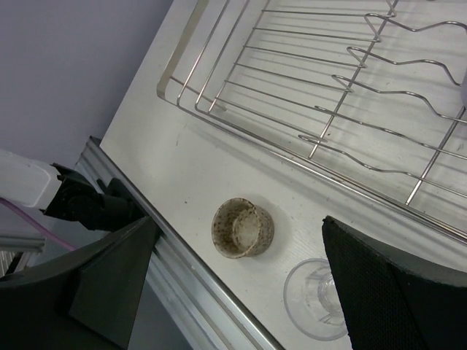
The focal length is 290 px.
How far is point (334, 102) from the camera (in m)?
0.347
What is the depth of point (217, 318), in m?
0.368
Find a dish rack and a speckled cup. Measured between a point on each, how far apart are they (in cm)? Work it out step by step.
Dish rack: pixel (343, 87), depth ≈ 34.5 cm
Speckled cup: pixel (242, 225), depth ≈ 37.6 cm
Difference across the image ≈ 20.9 cm
Depth difference = 37.6 − 34.5 = 3.1 cm
Straight-line distance = √(difference across the image² + depth difference²) = √(20.9² + 3.1²) = 21.1 cm
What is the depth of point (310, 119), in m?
0.361
